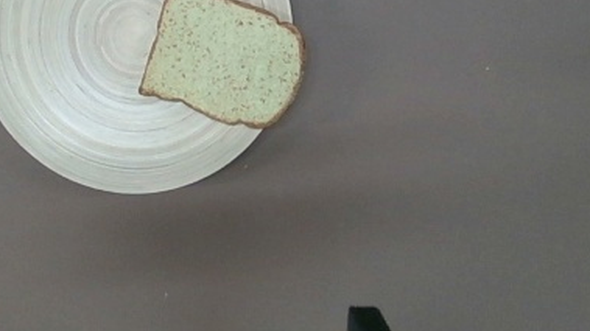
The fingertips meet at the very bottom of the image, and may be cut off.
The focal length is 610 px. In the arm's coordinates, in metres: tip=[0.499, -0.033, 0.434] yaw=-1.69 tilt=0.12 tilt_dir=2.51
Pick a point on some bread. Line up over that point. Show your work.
Bread: at (224, 56)
Where the gripper would land: (224, 76)
Gap right in the picture ~ 0.001 m
Gap up in the picture ~ 0.018 m
Picture right, in the arm's axes = (cos(yaw), sin(yaw)) = (cos(-1.69), sin(-1.69)) = (-0.119, -0.993)
Picture up, in the arm's axes = (-sin(yaw), cos(yaw)) = (0.993, -0.119)
Move = gap right * picture right + gap up * picture up = 0.001 * (-0.119, -0.993) + 0.018 * (0.993, -0.119) = (0.018, -0.003) m
Goal = tip + move = (0.499, -0.033) + (0.018, -0.003) = (0.517, -0.036) m
Distance to move = sqrt(0.018**2 + (-0.003)**2) = 0.018 m
Lined up before the move (within 0.02 m)? 0.018 < 0.02, so yes
